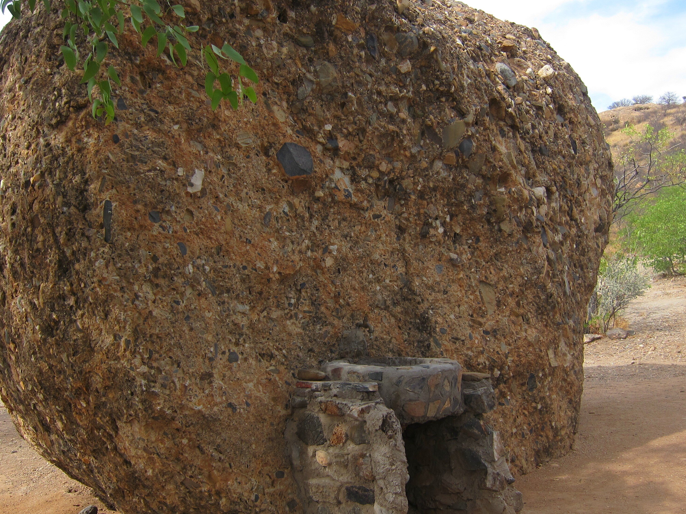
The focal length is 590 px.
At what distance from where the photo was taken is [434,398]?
3.05m

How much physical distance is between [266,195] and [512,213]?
190 cm

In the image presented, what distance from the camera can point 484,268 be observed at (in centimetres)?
412

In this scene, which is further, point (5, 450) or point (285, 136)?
point (5, 450)

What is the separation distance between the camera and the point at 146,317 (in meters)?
2.76

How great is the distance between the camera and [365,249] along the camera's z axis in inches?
144

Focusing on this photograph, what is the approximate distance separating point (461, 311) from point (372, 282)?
710 millimetres

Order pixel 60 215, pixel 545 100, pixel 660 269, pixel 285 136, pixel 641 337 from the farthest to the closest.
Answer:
pixel 660 269
pixel 641 337
pixel 545 100
pixel 285 136
pixel 60 215

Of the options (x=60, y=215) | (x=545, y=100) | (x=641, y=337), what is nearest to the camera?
(x=60, y=215)

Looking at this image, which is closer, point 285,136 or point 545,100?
point 285,136

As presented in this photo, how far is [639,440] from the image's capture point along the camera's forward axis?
15.4 ft

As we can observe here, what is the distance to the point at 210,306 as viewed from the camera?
2.97m

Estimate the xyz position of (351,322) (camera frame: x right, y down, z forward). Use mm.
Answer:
(51, 394, 3540)

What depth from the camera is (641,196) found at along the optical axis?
1304cm

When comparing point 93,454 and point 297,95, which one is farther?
point 297,95

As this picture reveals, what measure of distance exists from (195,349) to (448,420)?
150cm

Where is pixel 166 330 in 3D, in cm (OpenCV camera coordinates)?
(-83, 35, 280)

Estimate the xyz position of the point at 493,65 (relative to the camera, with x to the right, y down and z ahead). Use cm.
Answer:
(121, -154, 474)

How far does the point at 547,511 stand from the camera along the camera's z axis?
3328 millimetres

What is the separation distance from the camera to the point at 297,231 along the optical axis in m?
3.36

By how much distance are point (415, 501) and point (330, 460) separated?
0.90m

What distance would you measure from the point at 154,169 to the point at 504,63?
319cm

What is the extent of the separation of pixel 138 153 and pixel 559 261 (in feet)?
10.7
